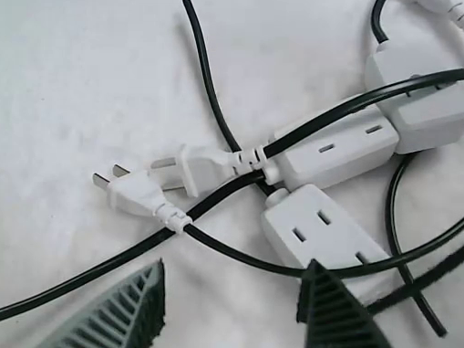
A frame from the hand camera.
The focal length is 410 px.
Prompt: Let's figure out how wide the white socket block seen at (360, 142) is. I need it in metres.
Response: 0.022

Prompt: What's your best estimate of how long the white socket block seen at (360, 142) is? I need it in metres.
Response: 0.047

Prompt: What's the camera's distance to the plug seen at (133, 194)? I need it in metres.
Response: 0.169

